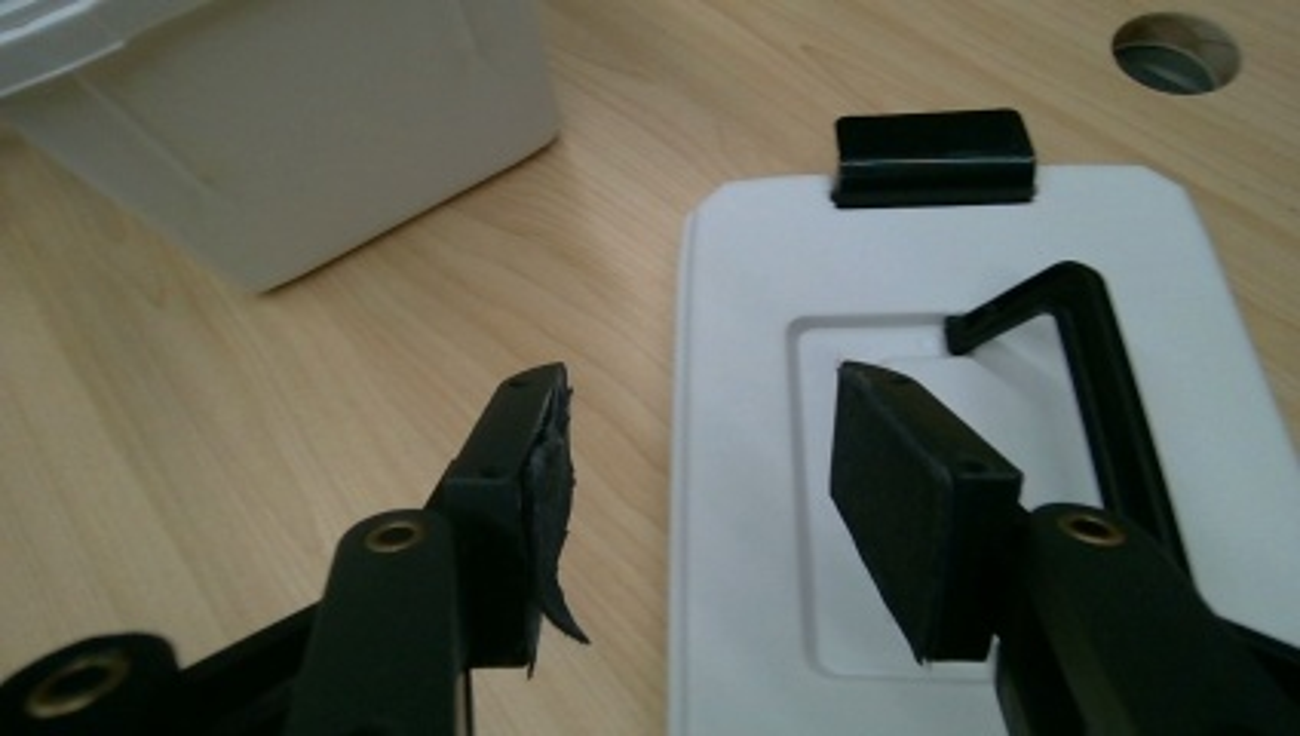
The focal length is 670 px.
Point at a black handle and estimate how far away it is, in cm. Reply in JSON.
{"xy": [1074, 329], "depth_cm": 15.1}
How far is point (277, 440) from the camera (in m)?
0.254
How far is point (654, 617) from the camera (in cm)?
21.2
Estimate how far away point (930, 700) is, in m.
0.184
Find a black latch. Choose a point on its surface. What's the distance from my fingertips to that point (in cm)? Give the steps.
Where the fingertips would meet: at (701, 406), depth: about 11.2 cm
Black latch: at (930, 151), depth: about 23.2 cm
Ahead = object depth - fingertip depth = 23.2 - 11.2 = 12.0 cm
Right of the fingertips: about 8.9 cm
Down from the fingertips: about -8.2 cm
Total distance = sqrt(ahead^2 + right^2 + down^2) = sqrt(12.0^2 + 8.9^2 + (-8.2)^2) = 17.0 cm
